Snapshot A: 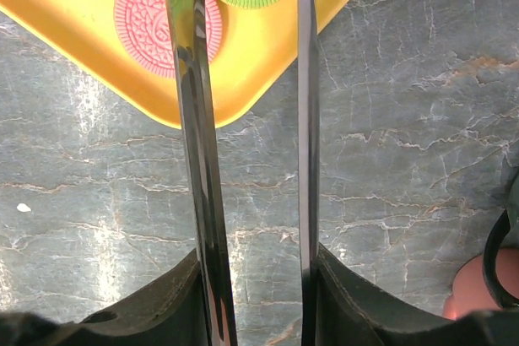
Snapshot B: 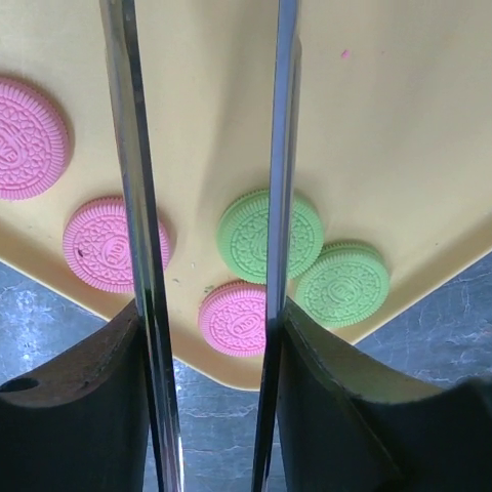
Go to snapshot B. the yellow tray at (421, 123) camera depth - 16.7 centimetres
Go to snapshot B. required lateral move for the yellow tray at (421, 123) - right
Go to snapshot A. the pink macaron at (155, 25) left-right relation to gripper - left
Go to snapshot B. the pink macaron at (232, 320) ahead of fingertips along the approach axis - 2.6 centimetres
